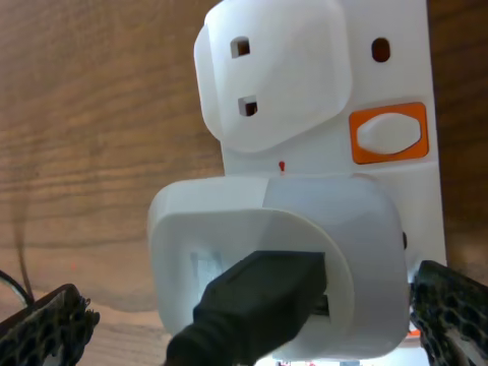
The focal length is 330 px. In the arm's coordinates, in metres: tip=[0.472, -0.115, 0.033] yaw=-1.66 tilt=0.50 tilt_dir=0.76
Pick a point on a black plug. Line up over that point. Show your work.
Black plug: at (252, 311)
Where the gripper would land: (278, 255)
Error right in the image ≈ 0.019 m (as if seen from straight overhead; perspective puts the point's pixel left of the landing spot)
Error up in the image ≈ 0.022 m (as if seen from straight overhead; perspective puts the point's pixel below the landing spot)
Image right, in the arm's axes = (cos(yaw), sin(yaw)) = (cos(-1.66), sin(-1.66)) = (-0.089, -0.996)
Image up, in the arm's axes = (-sin(yaw), cos(yaw)) = (0.996, -0.089)
Move = error right × image right + error up × image up = 0.019 × (-0.089, -0.996) + 0.022 × (0.996, -0.089) = (0.020, -0.021) m
Target = tip + move = (0.472, -0.115) + (0.020, -0.021) = (0.492, -0.136) m
Length of the move = √(0.020² + (-0.021)²) = 0.029 m
Lined up before the move (within 0.02 m)? 0.029 ≥ 0.02, so no
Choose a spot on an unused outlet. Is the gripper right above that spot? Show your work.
Unused outlet: at (247, 105)
Where the gripper would land: (278, 255)
Error right in the image ≈ -0.004 m
Error up in the image ≈ 0.058 m
Image right, in the arm's axes = (cos(yaw), sin(yaw)) = (cos(-1.66), sin(-1.66)) = (-0.089, -0.996)
Image up, in the arm's axes = (-sin(yaw), cos(yaw)) = (0.996, -0.089)
Move = error right × image right + error up × image up = -0.004 × (-0.089, -0.996) + 0.058 × (0.996, -0.089) = (0.058, -0.001) m
Target = tip + move = (0.472, -0.115) + (0.058, -0.001) = (0.530, -0.116) m
Length of the move = √(0.058² + (-0.001)²) = 0.058 m
Lined up (within 0.02 m)? 0.058 ≥ 0.02, so no
